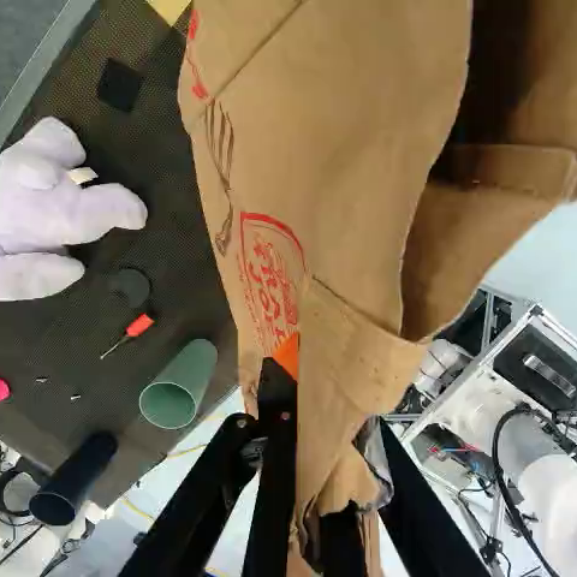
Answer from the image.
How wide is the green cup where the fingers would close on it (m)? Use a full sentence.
The breadth of the green cup is about 0.081 m.
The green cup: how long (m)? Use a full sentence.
The true length of the green cup, not its pixel size, is 0.161 m.
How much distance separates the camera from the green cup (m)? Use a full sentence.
The green cup is at a depth of 0.483 m.
